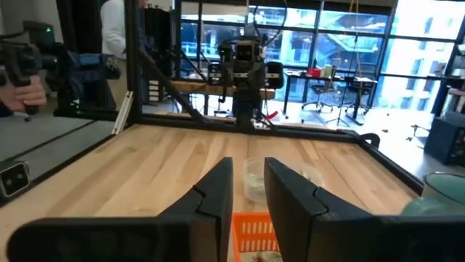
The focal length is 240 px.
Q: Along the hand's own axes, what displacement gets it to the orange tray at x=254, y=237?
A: 1.9 centimetres right / 17.7 centimetres down / 13.7 centimetres forward.
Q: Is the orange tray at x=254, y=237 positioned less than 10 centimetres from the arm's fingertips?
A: No.
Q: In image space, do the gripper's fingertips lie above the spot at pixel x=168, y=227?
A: Yes.
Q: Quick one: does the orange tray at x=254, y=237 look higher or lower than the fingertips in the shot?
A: Lower.
